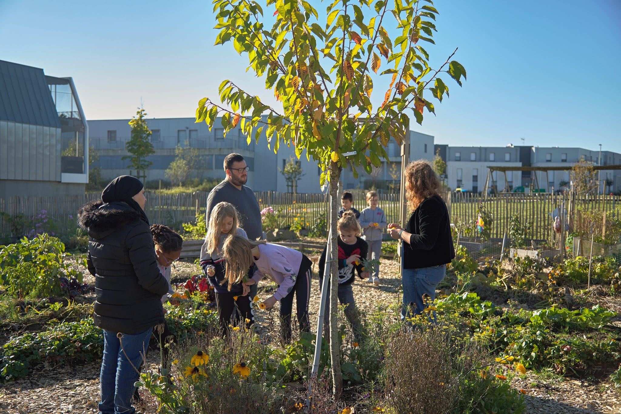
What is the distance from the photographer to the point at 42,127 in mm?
18094

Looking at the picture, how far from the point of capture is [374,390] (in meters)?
2.85

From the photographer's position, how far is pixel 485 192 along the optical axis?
42.7 feet

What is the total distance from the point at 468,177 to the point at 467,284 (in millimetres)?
65114

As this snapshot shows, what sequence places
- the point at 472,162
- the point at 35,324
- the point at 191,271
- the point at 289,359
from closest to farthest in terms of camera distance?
the point at 289,359, the point at 35,324, the point at 191,271, the point at 472,162

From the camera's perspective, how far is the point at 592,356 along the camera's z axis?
381 cm

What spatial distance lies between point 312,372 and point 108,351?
1.21m

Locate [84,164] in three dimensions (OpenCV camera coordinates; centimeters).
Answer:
(-947, -177, 1966)

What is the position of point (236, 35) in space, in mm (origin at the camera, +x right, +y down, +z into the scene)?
(-404, -938, 2561)

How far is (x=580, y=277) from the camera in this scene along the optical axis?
21.1 ft

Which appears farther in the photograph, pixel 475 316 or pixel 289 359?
pixel 475 316

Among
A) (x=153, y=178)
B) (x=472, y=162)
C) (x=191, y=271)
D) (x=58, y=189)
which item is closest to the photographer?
(x=191, y=271)

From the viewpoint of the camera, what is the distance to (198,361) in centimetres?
235

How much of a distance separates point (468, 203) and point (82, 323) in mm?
12138

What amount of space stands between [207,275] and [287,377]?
106 cm

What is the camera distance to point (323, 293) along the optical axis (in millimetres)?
2832

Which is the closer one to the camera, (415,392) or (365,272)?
(415,392)

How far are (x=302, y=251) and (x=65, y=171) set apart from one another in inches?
524

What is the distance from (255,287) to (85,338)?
1.50 meters

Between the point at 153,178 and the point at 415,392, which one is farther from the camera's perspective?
the point at 153,178

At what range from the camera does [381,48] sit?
2672mm

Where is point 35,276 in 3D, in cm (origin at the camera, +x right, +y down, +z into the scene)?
(-304, 77, 519)

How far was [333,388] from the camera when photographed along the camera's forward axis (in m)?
2.82
